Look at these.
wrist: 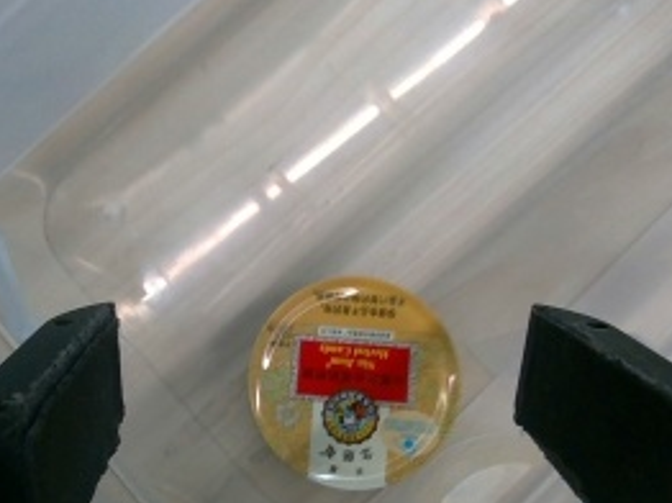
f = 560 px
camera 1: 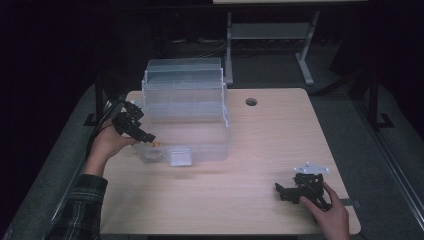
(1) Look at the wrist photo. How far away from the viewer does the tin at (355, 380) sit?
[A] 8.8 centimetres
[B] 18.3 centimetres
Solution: B
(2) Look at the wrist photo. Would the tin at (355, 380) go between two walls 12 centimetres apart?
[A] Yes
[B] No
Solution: A
